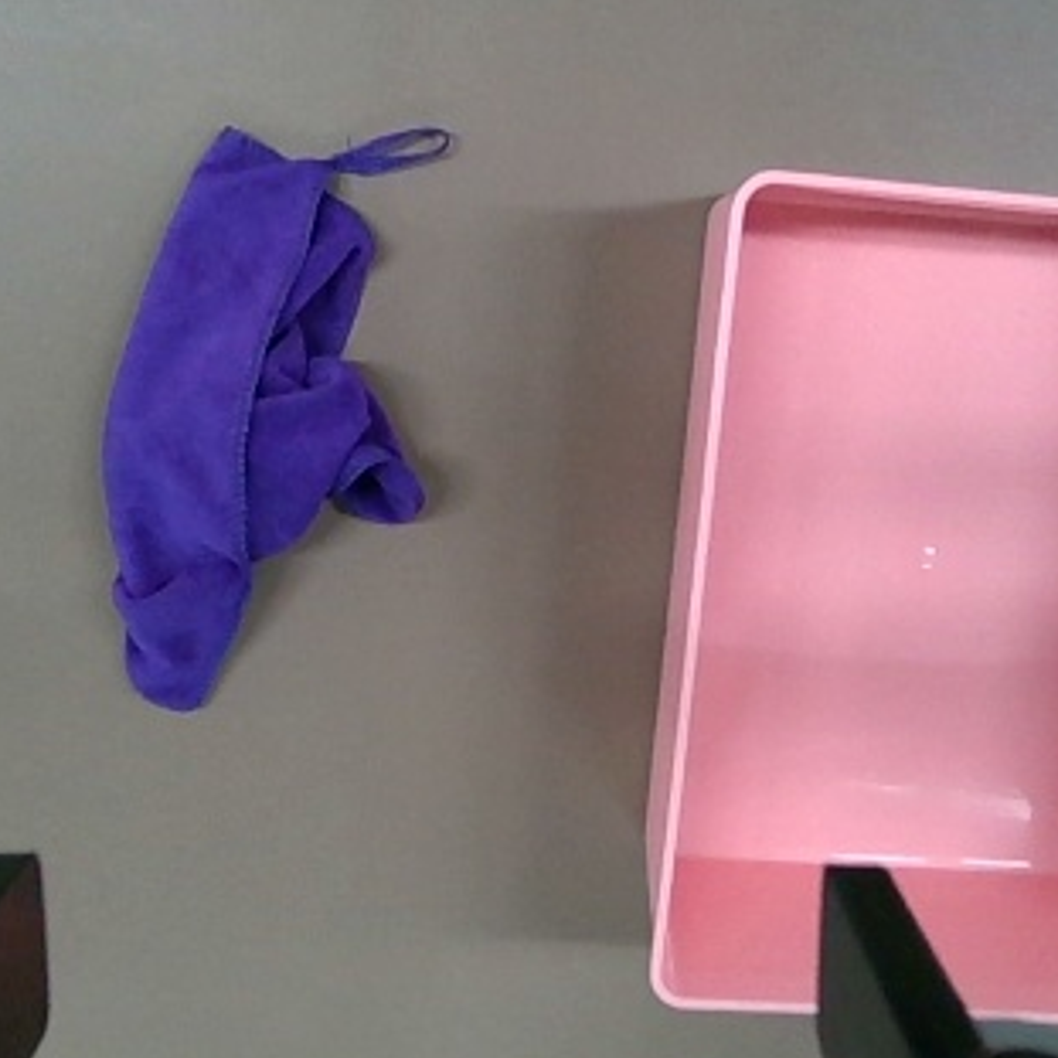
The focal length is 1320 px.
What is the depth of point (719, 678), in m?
0.586
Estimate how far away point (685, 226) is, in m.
0.554
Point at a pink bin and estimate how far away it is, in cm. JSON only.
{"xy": [1018, 471], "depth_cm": 57.4}
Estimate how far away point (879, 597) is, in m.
0.582
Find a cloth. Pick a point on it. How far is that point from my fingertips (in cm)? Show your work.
Where the fingertips would meet: pixel (445, 889), depth ≈ 16.4 cm
Cloth: pixel (246, 423), depth ≈ 52.0 cm
Forward = object depth - fingertip depth = 52.0 - 16.4 = 35.6 cm
Right of the fingertips ≈ -10.2 cm
Down from the fingertips ≈ -5.4 cm
Distance = √(forward² + right² + down²) = √(35.6² + (-10.2)² + (-5.4)²) = 37.4 cm
